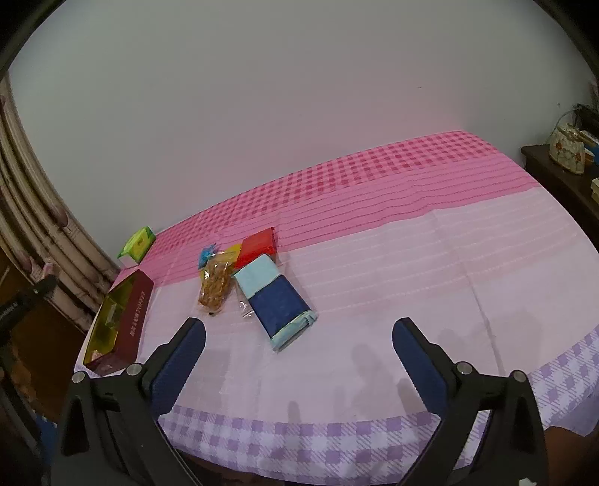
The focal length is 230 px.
Q1. Find the red packet and give the pixel.
A1. (258, 245)

Q2. What's the distance between the spot at pixel (215, 102) and the spot at pixel (130, 336)?
A2. about 54.2 cm

Q3. At which pixel can you see the blue-and-light-blue pack, and how far away, in cm?
A3. (275, 299), 25.6 cm

